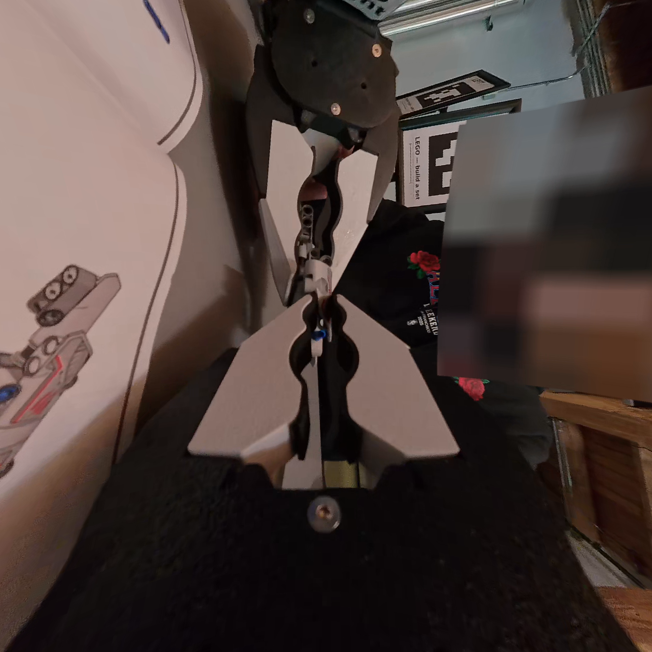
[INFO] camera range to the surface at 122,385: 3.4 inches
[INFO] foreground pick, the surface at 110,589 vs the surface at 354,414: The surface at 110,589
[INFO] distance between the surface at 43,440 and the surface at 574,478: 205.8 inches
